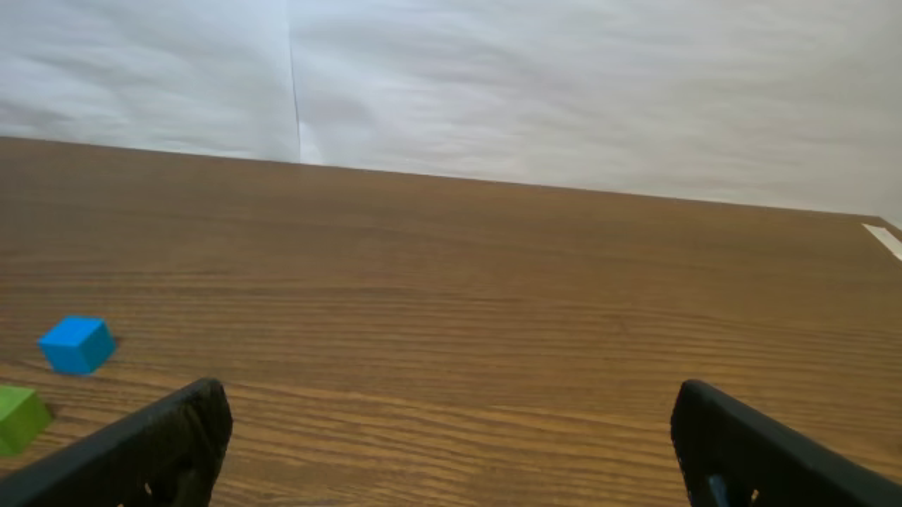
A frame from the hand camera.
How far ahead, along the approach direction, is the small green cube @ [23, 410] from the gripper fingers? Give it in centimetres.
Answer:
10.7 centimetres
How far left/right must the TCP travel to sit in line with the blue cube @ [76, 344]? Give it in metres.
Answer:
0.244 metres left
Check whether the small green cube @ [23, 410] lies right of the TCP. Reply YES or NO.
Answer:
NO
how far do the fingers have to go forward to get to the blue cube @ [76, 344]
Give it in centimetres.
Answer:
15.6 centimetres
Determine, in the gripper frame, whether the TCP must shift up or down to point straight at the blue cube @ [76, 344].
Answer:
down
